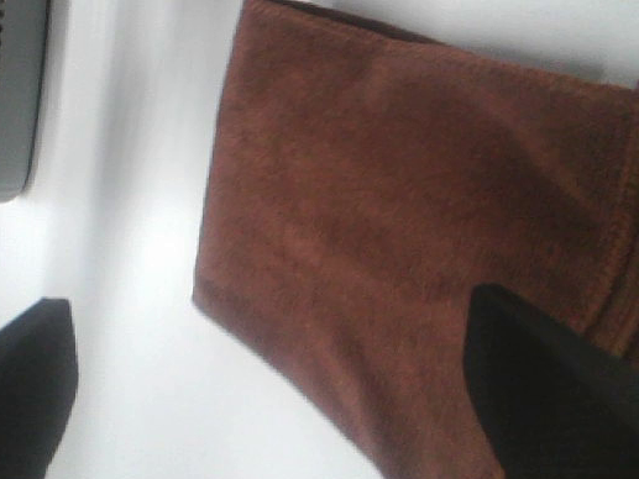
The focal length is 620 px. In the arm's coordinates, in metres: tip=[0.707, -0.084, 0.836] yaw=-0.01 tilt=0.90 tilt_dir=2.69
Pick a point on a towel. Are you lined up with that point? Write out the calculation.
Towel: pixel (410, 259)
Going straight down, the gripper lands at: (423, 297)
Offset right in the image ≈ -0.004 m
Offset up in the image ≈ 0.009 m
Image right, in the arm's axes = (cos(yaw), sin(yaw)) = (cos(-0.01), sin(-0.01)) = (1.000, -0.010)
Image up, in the arm's axes = (-sin(yaw), cos(yaw)) = (0.010, 1.000)
Move = offset right × image right + offset up × image up = -0.004 × (1.000, -0.010) + 0.009 × (0.010, 1.000) = (-0.004, 0.009) m
New position = tip + move = (0.707, -0.084) + (-0.004, 0.009) = (0.703, -0.075) m
Distance to move = √((-0.004)² + 0.009²) = 0.010 m
Lined up (within 0.02 m)? 0.010 < 0.02, so yes
